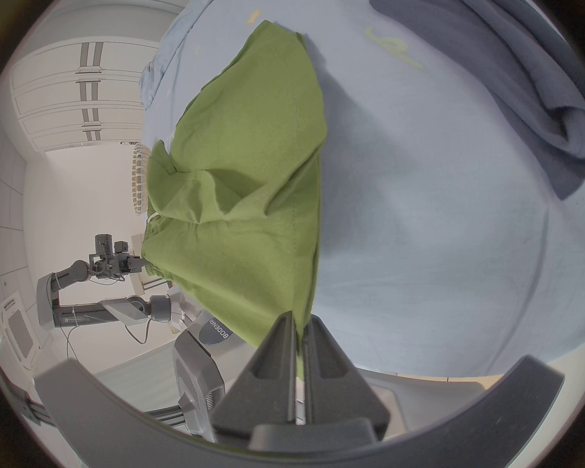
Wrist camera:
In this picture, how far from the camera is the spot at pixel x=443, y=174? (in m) 0.065m
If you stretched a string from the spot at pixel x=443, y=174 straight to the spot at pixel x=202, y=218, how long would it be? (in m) 0.237m
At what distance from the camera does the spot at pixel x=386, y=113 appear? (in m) 0.072m
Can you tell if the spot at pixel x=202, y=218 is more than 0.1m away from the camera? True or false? True
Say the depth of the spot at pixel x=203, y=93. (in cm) 14.6cm
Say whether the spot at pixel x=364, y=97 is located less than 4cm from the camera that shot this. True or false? False
